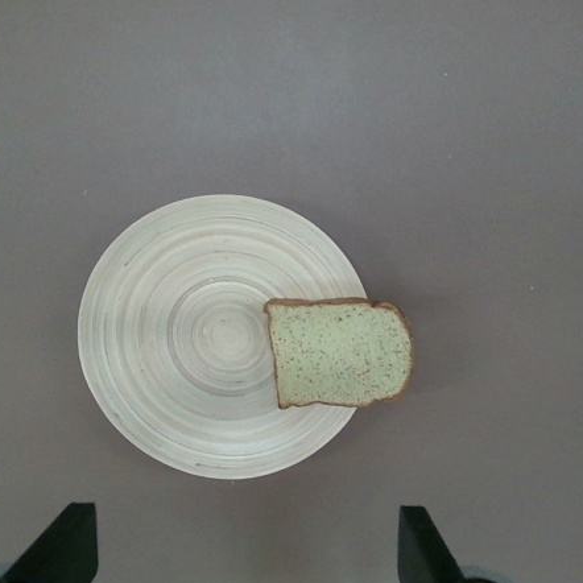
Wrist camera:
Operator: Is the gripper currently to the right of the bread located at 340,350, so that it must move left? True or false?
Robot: False.
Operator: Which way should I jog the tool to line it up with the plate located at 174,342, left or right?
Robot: Left.
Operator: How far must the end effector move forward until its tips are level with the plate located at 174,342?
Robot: Around 14.9 in.
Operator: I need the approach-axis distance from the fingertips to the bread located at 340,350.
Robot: Around 13.4 in.
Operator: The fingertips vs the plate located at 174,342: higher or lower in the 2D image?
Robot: Lower.
